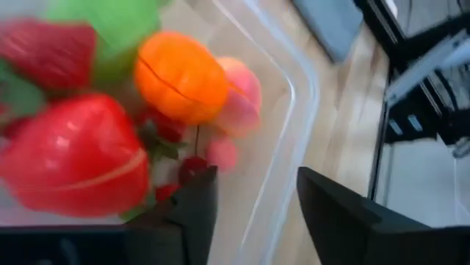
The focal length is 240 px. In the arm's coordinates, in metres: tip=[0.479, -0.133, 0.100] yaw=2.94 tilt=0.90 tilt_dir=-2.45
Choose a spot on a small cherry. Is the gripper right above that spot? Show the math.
Small cherry: pixel (192, 168)
Going straight down, the gripper lands at: (180, 188)
Offset right in the image ~ 0.003 m
Offset up in the image ~ 0.013 m
Image right, in the arm's axes = (cos(yaw), sin(yaw)) = (cos(2.94), sin(2.94)) = (-0.980, 0.200)
Image up, in the arm's axes = (-sin(yaw), cos(yaw)) = (-0.200, -0.980)
Move = offset right * image right + offset up * image up = 0.003 * (-0.980, 0.200) + 0.013 * (-0.200, -0.980) = (-0.006, -0.012) m
Goal = tip + move = (0.479, -0.133) + (-0.006, -0.012) = (0.473, -0.145) m
Length of the move = sqrt((-0.006)**2 + (-0.012)**2) = 0.013 m
Lined up (within 0.02 m)? 0.013 < 0.02, so yes
